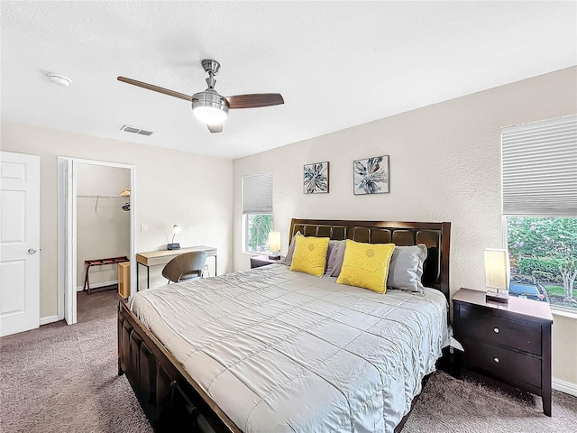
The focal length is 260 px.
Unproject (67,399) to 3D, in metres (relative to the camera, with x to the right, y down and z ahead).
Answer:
(-1.73, 1.42, 2.04)

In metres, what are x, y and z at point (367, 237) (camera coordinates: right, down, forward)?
(0.94, 0.25, 3.12)

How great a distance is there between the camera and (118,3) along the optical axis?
145cm

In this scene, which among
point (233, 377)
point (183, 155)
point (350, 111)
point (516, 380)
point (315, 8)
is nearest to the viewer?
point (233, 377)

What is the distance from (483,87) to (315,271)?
242 centimetres

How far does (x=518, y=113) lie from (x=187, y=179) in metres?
4.65

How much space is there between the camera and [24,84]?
233cm

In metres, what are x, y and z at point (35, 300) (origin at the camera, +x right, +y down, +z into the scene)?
(-3.20, 1.07, 3.31)

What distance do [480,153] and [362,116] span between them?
1289 millimetres

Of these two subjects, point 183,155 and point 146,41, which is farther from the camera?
point 183,155

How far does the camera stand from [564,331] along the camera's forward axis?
6.96 ft

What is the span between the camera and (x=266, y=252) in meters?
4.96

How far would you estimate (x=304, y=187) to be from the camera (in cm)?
409

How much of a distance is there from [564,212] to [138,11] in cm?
337

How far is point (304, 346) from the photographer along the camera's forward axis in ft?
4.60

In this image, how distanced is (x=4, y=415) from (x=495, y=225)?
421cm

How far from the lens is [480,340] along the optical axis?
2129 mm

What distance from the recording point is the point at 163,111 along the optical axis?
2.96 metres

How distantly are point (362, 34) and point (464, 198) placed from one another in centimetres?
183

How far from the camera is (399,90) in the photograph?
249 centimetres

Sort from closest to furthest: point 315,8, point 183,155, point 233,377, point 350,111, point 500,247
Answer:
1. point 233,377
2. point 315,8
3. point 500,247
4. point 350,111
5. point 183,155

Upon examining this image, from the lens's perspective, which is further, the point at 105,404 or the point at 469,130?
the point at 469,130
